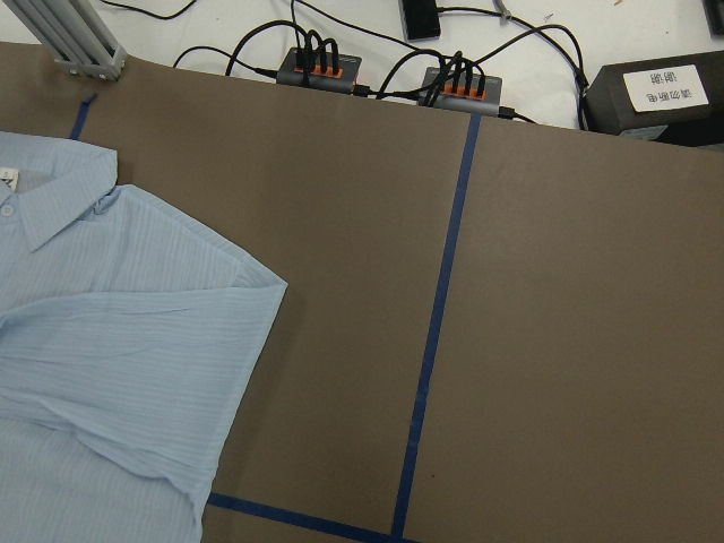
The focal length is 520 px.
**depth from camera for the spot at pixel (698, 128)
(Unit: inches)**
22 inches

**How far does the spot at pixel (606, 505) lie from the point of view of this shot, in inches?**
17 inches

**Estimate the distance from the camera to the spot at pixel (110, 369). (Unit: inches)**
19 inches

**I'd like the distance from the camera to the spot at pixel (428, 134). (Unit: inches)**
21 inches

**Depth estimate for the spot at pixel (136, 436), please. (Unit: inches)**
18 inches

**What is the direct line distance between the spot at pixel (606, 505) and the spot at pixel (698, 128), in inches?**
16 inches

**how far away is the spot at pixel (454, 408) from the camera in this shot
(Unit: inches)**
18 inches

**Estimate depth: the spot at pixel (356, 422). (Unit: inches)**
18 inches

